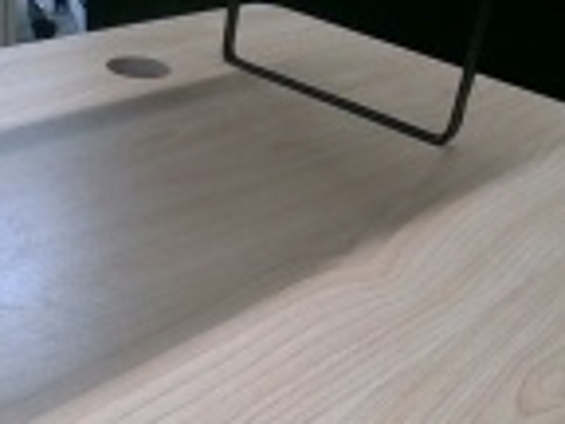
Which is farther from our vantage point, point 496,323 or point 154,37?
point 154,37

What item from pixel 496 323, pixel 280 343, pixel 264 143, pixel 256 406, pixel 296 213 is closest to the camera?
pixel 256 406

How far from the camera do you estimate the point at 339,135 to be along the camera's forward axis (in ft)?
2.350

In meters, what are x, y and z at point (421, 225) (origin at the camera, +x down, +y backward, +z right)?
(0.010, -0.591, 0.091)

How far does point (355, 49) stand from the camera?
95.2cm

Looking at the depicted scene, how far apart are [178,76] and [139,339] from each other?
41.4 centimetres

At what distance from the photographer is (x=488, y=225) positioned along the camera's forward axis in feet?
1.997

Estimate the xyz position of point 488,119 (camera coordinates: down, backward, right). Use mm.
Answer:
(-81, -813, 182)

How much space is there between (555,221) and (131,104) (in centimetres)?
33.9

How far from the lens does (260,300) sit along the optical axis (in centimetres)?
47.3

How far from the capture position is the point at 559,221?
63.2 centimetres

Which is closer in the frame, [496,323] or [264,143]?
[496,323]

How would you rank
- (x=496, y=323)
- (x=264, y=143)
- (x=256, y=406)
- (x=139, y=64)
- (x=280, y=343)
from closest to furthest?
(x=256, y=406) < (x=280, y=343) < (x=496, y=323) < (x=264, y=143) < (x=139, y=64)

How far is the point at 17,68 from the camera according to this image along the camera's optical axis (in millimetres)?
741

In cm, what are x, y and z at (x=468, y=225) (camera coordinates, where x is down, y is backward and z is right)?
(1.1, -60.3, 12.4)

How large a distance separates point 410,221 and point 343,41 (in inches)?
16.97

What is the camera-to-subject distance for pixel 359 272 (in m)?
0.519

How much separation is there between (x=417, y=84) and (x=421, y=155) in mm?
181

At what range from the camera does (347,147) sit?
0.695 m

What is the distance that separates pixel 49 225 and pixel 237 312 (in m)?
0.134

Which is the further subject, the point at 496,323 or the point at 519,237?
the point at 519,237

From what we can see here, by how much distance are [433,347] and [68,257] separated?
206 millimetres

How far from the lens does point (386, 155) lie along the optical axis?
2.285 feet
